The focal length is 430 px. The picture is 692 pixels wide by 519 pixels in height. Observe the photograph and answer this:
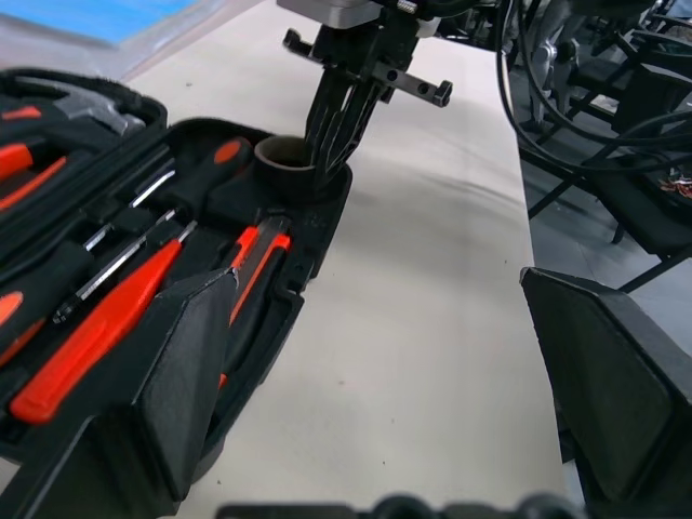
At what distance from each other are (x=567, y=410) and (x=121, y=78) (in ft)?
1.42

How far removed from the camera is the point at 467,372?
0.22m

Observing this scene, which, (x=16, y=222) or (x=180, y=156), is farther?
(x=180, y=156)

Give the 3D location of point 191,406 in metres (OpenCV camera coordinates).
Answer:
(-0.027, 0.025, 0.074)

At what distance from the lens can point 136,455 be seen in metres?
0.06

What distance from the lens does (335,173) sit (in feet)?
0.89

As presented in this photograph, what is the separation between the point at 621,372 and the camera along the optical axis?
67 millimetres

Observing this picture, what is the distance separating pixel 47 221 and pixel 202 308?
0.18m

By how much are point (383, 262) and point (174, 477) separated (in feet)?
0.69

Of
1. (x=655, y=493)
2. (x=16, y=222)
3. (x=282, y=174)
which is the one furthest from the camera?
(x=282, y=174)

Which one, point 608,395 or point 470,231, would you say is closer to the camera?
point 608,395

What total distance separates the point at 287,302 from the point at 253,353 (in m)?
0.03

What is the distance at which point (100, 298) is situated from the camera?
199 mm

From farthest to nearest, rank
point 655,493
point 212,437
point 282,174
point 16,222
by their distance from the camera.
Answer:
1. point 282,174
2. point 16,222
3. point 212,437
4. point 655,493

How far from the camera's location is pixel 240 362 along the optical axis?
0.619 feet

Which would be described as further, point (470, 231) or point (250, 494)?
point (470, 231)

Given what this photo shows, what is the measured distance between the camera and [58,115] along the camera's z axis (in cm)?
27.1

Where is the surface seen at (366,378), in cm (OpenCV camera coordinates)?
(1.0, 5.7, 20.8)

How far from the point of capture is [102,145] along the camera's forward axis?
25.7cm

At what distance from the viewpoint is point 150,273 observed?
0.669 feet

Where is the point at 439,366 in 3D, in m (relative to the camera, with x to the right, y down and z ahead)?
(0.049, 0.054, 0.221)

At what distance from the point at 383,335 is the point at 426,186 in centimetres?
15.9

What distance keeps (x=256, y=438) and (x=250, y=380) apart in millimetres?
24
